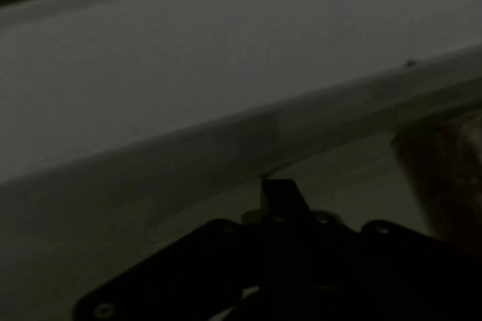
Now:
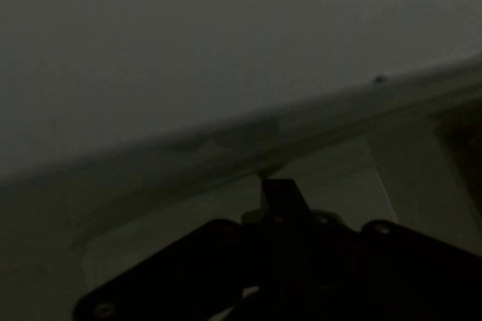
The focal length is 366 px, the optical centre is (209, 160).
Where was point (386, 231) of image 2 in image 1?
on the gripper
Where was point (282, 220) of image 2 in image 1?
on the gripper
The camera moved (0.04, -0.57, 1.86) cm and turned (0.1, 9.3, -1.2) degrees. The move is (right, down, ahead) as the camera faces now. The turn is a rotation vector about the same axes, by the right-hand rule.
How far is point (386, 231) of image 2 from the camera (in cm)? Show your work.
Same point in image 1: it moves with the camera, so can't triangulate
Depth by eye ≈ 11.7 cm
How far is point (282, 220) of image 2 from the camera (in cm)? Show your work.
Same point in image 1: it moves with the camera, so can't triangulate
Depth by eye ≈ 12.7 cm
